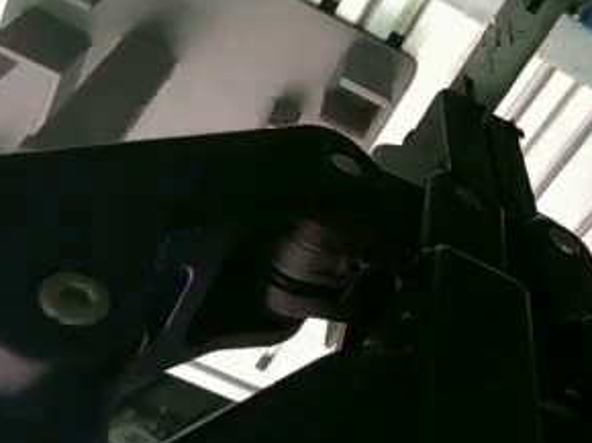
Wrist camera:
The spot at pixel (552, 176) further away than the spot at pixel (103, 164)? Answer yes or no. yes
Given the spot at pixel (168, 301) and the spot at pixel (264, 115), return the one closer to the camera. spot at pixel (168, 301)
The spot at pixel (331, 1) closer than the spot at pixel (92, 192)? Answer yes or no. no
